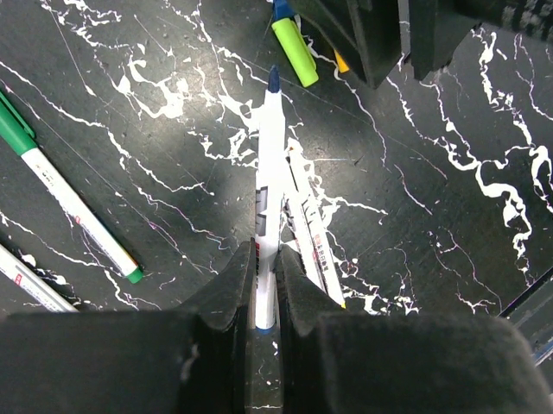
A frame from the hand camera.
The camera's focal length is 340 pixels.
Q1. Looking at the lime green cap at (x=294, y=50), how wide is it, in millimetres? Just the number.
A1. 13

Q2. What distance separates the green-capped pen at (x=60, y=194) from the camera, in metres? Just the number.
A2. 0.198

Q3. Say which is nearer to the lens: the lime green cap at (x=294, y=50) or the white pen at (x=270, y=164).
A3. white pen

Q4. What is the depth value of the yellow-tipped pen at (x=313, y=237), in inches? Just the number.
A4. 9.4

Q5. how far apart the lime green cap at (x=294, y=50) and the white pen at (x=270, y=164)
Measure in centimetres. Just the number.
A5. 12.7

